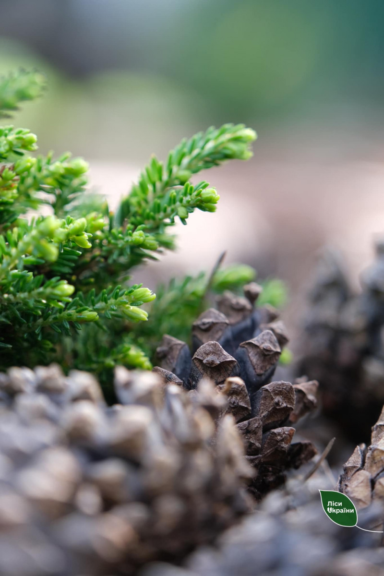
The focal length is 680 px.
Edge to edge, how wide is the twig near (319, 460) (meters)? Number only. 0.001
